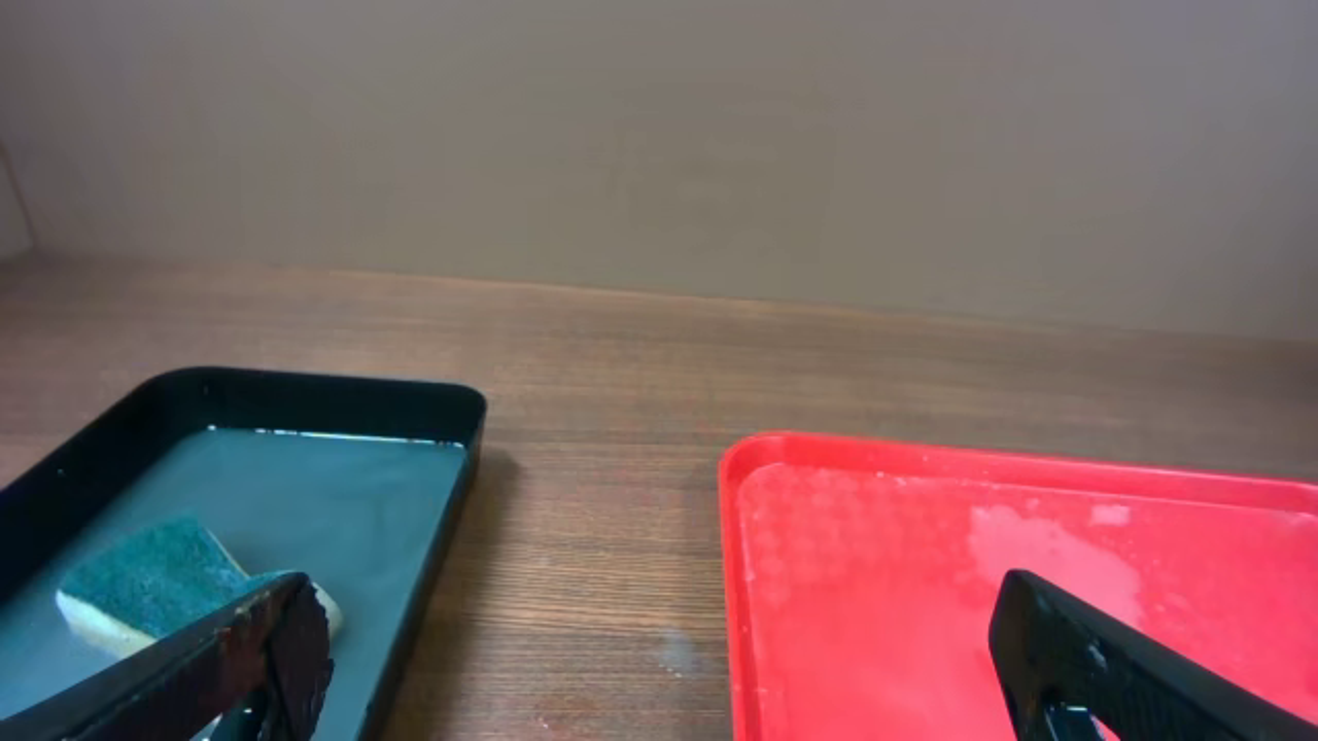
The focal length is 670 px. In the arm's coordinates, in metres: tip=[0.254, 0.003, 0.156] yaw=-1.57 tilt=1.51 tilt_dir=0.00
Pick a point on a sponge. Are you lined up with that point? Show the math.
Sponge: pixel (167, 577)
Where the gripper would land if lowered straight down: below the picture
Offset right in the picture ≈ -0.180 m
Offset up in the picture ≈ 0.118 m
Picture right, in the arm's axes = (cos(yaw), sin(yaw)) = (cos(-1.57), sin(-1.57)) = (0.001, -1.000)
Picture up, in the arm's axes = (-sin(yaw), cos(yaw)) = (1.000, 0.001)
Move = offset right × picture right + offset up × picture up = -0.180 × (0.001, -1.000) + 0.118 × (1.000, 0.001) = (0.118, 0.180) m
New position = tip + move = (0.254, 0.003) + (0.118, 0.180) = (0.372, 0.183) m
Length of the move = √(0.118² + 0.180²) = 0.215 m
Lined up (within 0.02 m)? 0.215 ≥ 0.02, so no
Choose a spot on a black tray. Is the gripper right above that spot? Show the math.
Black tray: pixel (318, 464)
Where the gripper would land if lowered straight down: below the picture
Offset right in the picture ≈ -0.174 m
Offset up in the picture ≈ 0.226 m
Picture right, in the arm's axes = (cos(yaw), sin(yaw)) = (cos(-1.57), sin(-1.57)) = (0.001, -1.000)
Picture up, in the arm's axes = (-sin(yaw), cos(yaw)) = (1.000, 0.001)
Move = offset right × picture right + offset up × picture up = -0.174 × (0.001, -1.000) + 0.226 × (1.000, 0.001) = (0.226, 0.174) m
New position = tip + move = (0.254, 0.003) + (0.226, 0.174) = (0.480, 0.177) m
Length of the move = √(0.226² + 0.174²) = 0.285 m
Lined up (within 0.02 m)? 0.285 ≥ 0.02, so no
